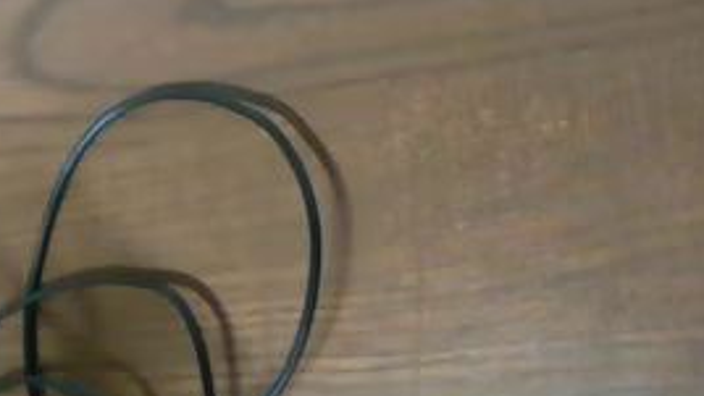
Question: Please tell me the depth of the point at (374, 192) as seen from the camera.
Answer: Approximately 33.8 centimeters.

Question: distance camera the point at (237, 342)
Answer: Depth: 36.0 centimeters.

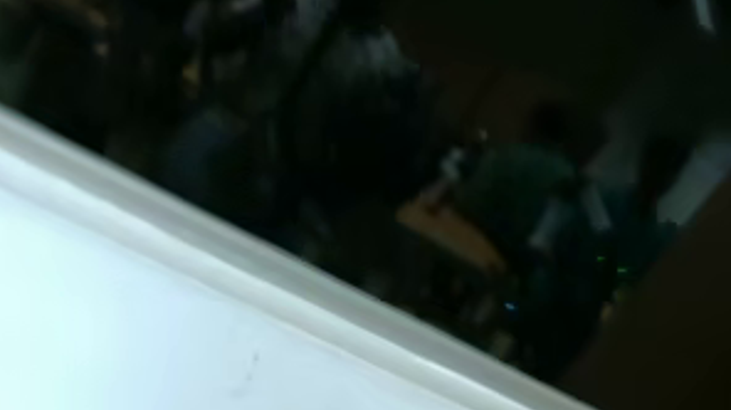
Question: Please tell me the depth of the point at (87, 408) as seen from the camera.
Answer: Approximately 52.1 centimeters.

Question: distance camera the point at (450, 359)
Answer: Depth: 57.1 centimeters.

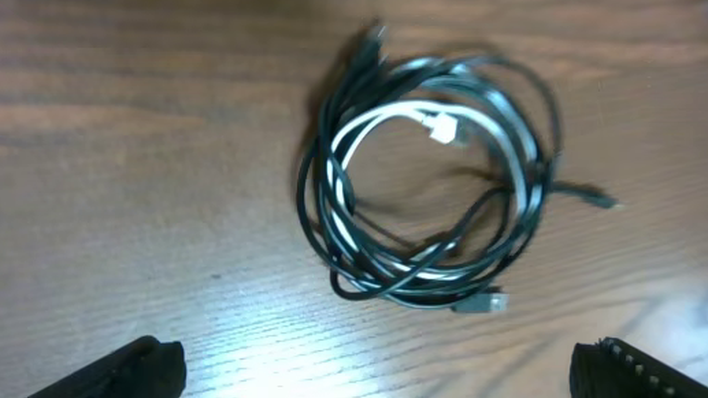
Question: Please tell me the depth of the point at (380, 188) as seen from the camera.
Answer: Approximately 26.9 centimeters.

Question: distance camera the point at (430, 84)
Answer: Depth: 26.7 centimeters.

